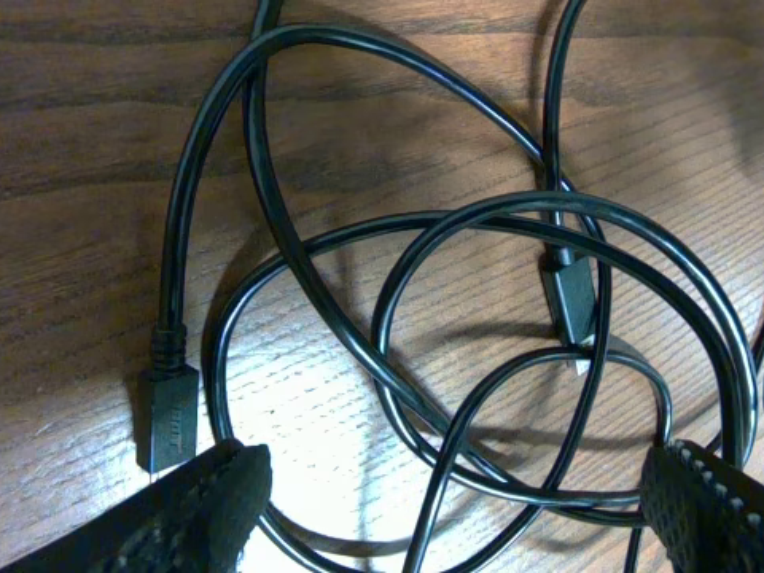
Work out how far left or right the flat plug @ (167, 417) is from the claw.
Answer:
Left 6.1 centimeters.
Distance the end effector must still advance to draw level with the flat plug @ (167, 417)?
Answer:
Around 1.5 centimeters.
